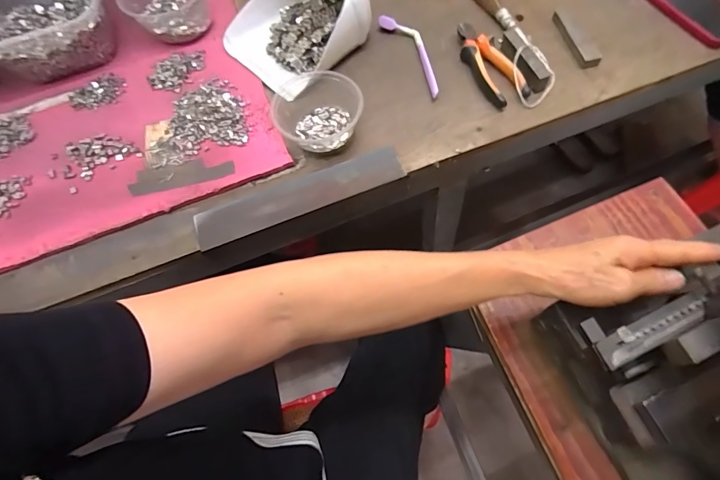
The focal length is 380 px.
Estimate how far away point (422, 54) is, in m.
0.532
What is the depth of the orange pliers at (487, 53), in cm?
52.8
